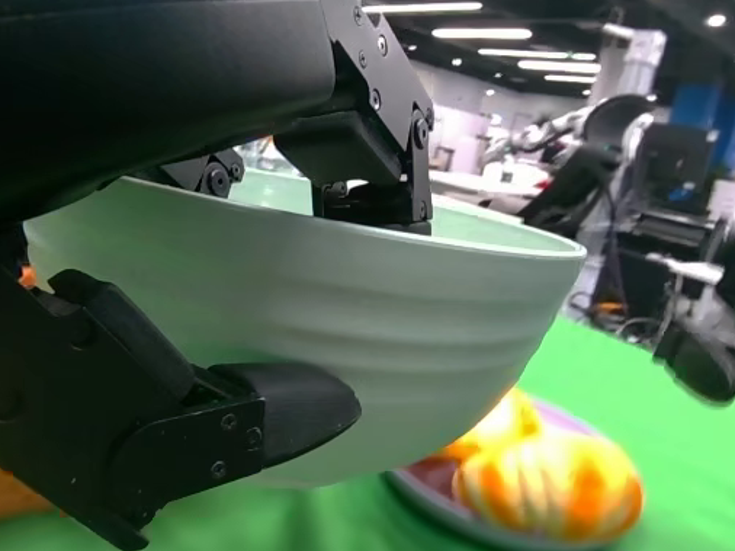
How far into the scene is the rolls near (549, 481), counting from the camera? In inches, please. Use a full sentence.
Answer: Along the camera's viewing axis, the rolls near (549, 481) are 12.3 inches out.
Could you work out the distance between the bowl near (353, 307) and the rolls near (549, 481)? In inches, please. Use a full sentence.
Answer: From the bowl near (353, 307) to the rolls near (549, 481) it is 10.2 inches.
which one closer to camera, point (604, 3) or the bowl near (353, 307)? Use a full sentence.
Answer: Looking at point (604, 3) and the bowl near (353, 307), the camera sits closer to the bowl near (353, 307).
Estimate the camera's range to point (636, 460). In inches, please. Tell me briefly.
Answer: The camera is separated from point (636, 460) by 19.4 inches.
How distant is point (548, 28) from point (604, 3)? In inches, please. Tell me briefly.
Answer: The distance separating point (604, 3) and point (548, 28) is roughly 22.2 inches.
